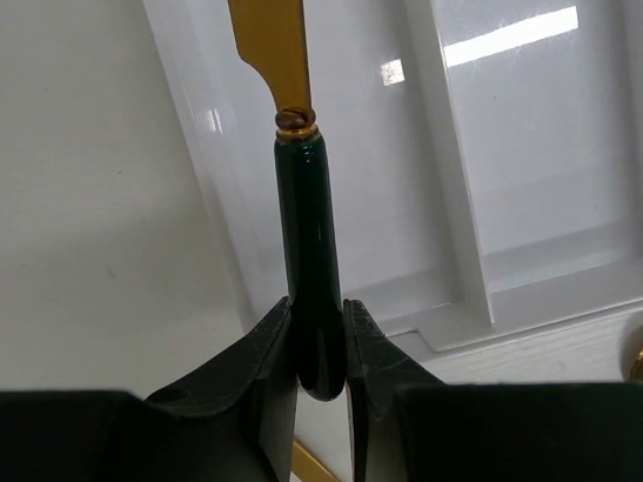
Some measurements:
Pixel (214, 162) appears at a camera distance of 0.184 meters.
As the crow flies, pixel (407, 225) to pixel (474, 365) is 0.072 meters.
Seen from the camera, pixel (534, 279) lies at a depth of 0.195 meters.
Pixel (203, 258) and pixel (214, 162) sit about 0.039 meters from each other.
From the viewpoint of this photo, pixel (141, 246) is 0.192 meters away.
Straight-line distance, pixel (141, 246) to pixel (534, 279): 0.167 meters.
